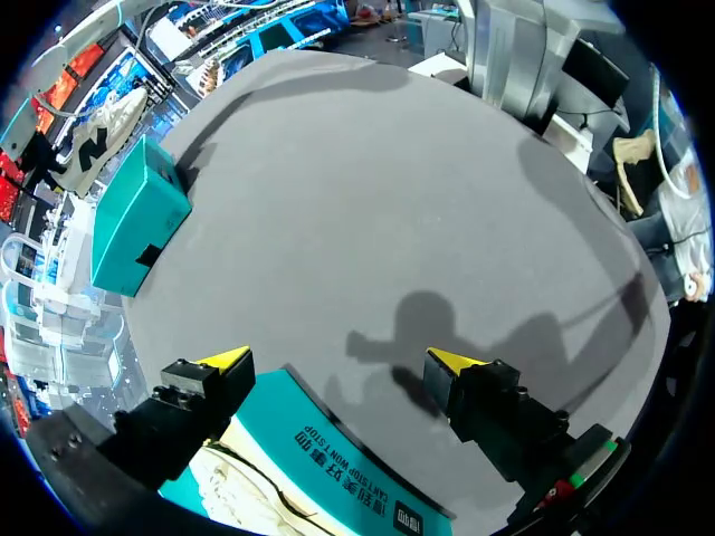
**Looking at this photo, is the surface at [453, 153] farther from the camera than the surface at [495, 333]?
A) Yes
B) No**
A

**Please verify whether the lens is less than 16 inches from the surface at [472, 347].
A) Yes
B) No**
A

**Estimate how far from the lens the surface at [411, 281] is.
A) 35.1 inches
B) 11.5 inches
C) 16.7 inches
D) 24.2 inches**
B

